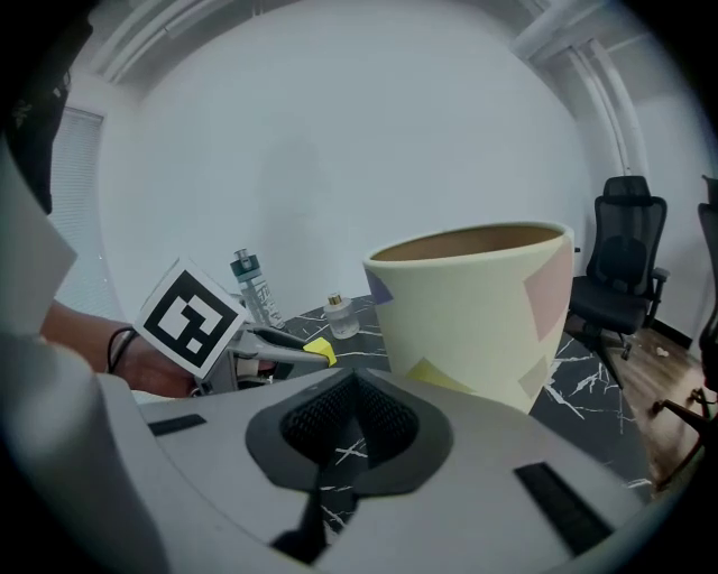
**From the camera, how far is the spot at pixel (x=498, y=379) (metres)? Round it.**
0.08

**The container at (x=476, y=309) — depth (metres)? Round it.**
0.07

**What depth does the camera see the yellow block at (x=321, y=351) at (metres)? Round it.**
0.21

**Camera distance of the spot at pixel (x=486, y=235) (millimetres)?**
179

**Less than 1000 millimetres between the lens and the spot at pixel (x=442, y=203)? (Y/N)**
Y

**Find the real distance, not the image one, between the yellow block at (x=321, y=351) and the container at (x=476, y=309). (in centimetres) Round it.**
19

